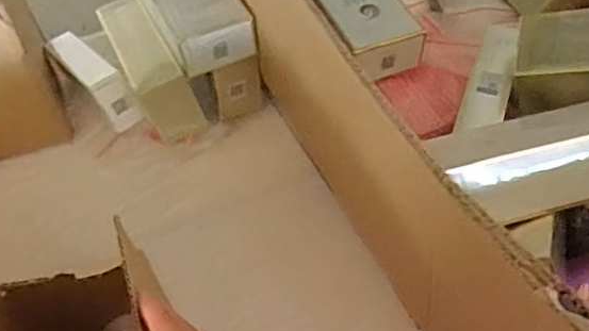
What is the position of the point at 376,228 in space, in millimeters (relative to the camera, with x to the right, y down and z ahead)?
(62, 47, 447)

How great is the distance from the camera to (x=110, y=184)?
69.2 cm

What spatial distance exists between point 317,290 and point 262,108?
26.7 cm

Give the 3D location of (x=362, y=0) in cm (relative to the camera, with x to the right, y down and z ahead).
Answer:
(7.2, -17.0, 63.6)

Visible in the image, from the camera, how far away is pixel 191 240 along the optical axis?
0.621 metres

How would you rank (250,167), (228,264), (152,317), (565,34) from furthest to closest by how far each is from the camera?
1. (250,167)
2. (228,264)
3. (565,34)
4. (152,317)

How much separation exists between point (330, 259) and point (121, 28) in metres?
0.395

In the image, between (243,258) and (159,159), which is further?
(159,159)

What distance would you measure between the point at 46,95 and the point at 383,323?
1.567 ft

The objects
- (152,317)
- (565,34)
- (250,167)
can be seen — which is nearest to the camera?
(152,317)

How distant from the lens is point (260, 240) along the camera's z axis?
612 millimetres

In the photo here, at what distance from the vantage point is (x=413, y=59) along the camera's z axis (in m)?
0.625

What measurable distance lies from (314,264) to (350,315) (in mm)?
70

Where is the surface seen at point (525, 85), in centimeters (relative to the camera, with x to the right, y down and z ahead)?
(20.2, -7.0, 51.7)

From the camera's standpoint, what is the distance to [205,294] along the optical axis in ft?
1.851

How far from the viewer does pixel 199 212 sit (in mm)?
654

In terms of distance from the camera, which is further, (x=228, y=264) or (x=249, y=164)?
(x=249, y=164)

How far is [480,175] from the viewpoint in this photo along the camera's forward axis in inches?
14.78

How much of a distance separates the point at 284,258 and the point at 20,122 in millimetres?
364

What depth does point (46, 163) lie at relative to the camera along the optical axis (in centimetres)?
73.4

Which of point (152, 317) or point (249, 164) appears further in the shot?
point (249, 164)

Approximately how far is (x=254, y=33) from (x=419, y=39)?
0.177m

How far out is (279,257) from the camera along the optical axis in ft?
1.944
